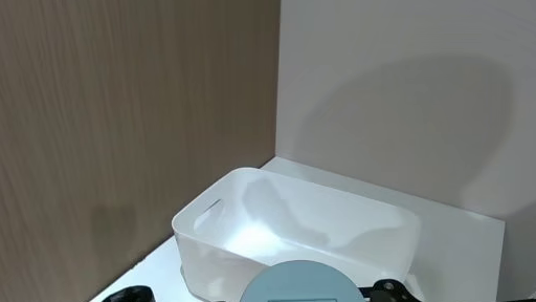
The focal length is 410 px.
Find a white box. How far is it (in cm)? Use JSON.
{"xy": [258, 219], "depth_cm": 70.2}
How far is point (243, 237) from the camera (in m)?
0.688
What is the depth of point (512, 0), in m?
0.612
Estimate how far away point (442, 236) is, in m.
0.714
